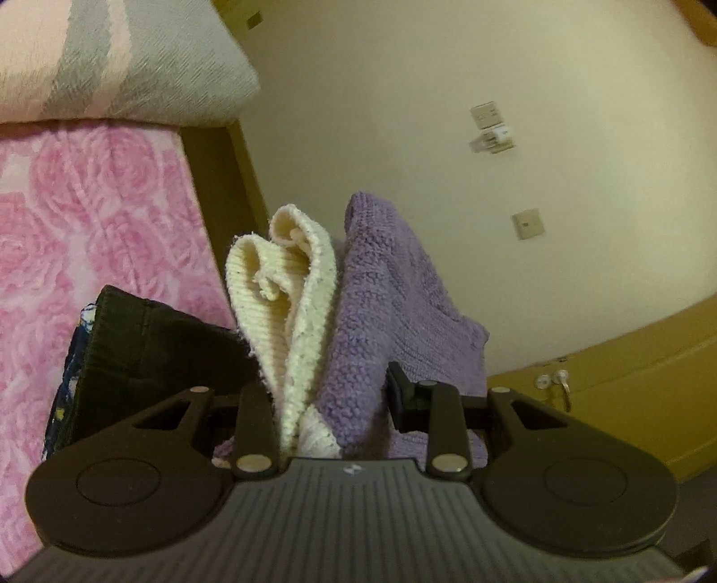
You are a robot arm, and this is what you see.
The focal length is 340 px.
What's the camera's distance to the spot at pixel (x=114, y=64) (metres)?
Roughly 0.255 m
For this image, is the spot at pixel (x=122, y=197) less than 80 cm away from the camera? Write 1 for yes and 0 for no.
1
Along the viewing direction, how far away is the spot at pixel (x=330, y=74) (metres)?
Roughly 1.152 m
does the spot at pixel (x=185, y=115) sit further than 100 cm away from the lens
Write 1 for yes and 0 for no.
0
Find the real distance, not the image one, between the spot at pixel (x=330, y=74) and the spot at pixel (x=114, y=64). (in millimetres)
Roughly 1088 mm
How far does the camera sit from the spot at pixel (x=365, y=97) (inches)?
Roughly 44.2 in
